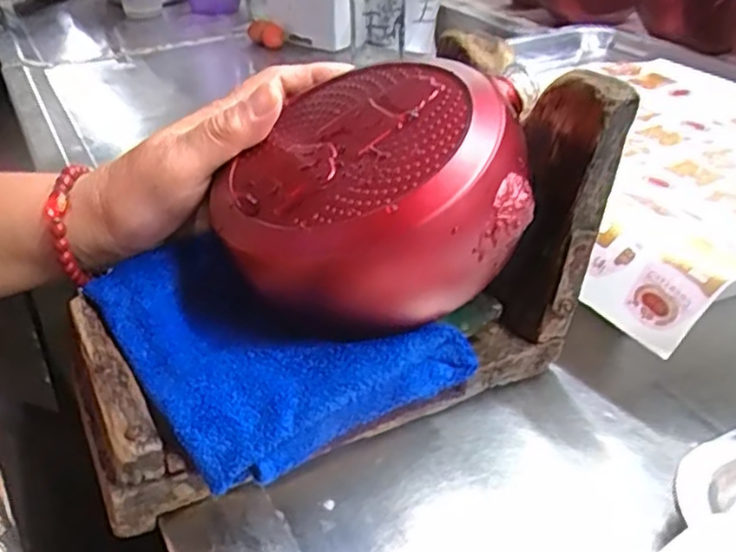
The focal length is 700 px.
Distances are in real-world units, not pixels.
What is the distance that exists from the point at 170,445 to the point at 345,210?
0.362ft

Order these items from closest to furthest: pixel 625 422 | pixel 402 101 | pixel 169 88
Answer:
1. pixel 402 101
2. pixel 625 422
3. pixel 169 88

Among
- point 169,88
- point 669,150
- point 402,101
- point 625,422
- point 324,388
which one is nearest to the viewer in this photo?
point 324,388

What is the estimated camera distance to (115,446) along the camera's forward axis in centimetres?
25.8

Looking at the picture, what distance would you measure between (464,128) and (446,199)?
39mm

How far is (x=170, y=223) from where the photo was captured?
1.099 ft

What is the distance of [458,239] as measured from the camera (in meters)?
0.27

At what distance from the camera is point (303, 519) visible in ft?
0.93

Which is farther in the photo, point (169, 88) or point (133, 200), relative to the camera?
point (169, 88)

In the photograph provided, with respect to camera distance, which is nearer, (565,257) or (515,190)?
(515,190)

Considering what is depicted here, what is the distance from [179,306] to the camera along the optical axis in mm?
317

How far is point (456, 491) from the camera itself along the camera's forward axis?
29.9 cm

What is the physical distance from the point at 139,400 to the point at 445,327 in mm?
128

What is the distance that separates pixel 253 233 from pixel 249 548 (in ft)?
0.40

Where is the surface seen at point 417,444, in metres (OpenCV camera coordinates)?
(0.022, 0.077, 0.319)

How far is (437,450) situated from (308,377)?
8.1cm

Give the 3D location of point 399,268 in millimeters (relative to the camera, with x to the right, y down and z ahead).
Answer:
(12, -3, 274)

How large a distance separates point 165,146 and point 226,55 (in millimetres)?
576

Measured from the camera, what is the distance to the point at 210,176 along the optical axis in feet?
1.07

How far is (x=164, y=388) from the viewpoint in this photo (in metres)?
0.27

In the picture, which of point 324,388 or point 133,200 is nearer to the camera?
point 324,388

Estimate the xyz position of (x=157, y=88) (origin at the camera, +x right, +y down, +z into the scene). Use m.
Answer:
(-0.233, -0.208, 0.765)

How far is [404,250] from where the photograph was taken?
10.55 inches
